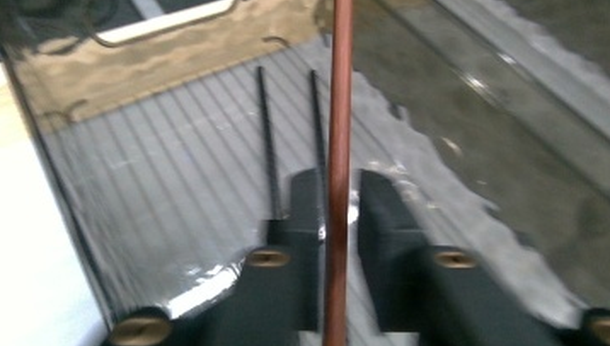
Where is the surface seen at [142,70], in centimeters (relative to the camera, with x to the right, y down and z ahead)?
(-9.7, -6.1, 21.9)

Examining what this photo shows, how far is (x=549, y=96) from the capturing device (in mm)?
267

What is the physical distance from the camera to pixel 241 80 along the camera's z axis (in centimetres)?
24.0

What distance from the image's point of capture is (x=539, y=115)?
0.509 feet

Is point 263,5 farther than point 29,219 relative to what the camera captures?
Yes

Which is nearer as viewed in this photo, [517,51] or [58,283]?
[58,283]

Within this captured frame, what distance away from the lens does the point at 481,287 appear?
0.061m

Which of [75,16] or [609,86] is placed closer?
[75,16]

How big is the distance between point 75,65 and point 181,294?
0.441 feet

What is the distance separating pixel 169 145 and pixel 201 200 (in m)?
0.040

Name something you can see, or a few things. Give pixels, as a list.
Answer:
- reddish-brown chopstick (336, 144)

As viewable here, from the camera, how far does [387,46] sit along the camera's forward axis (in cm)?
18.8

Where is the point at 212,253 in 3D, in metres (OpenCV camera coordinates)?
(-0.045, 0.039, 0.179)

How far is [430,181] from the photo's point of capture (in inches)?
8.14

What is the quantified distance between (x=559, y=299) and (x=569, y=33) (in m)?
0.205

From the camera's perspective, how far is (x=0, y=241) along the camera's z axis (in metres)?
0.170

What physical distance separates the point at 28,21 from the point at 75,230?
12.4 cm

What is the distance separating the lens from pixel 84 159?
7.74 inches
